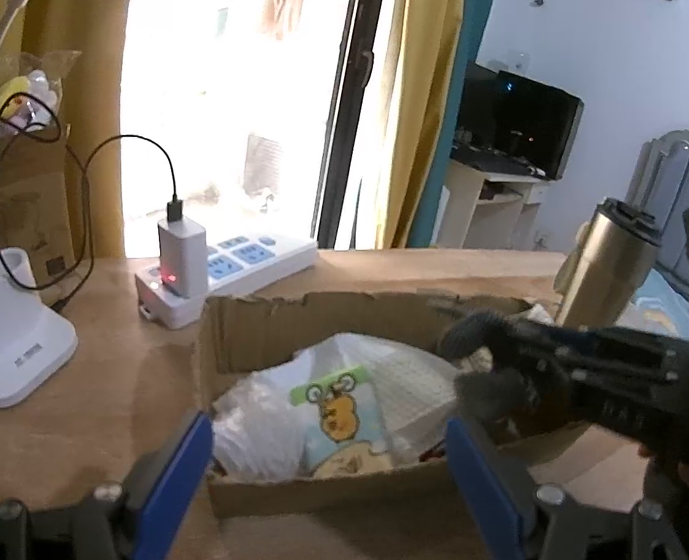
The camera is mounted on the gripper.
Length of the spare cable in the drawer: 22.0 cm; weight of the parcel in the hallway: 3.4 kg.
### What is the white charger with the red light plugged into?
The charger is plugged into the white power strip on the table.

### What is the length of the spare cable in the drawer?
The spare cable in the drawer is 22.0 cm long.

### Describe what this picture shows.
A robot gripper with blue-lined fingers faces an open cardboard box of plastic-wrapped items on a wooden table, with another dark robotic gripper reaching in from the right and a bright glass door behind.

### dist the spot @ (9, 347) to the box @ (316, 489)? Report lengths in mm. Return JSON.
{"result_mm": 261}

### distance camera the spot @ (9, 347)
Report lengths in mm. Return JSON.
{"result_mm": 204}

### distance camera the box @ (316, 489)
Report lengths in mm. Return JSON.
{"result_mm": 149}

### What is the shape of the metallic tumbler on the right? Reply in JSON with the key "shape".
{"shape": "cylindrical"}

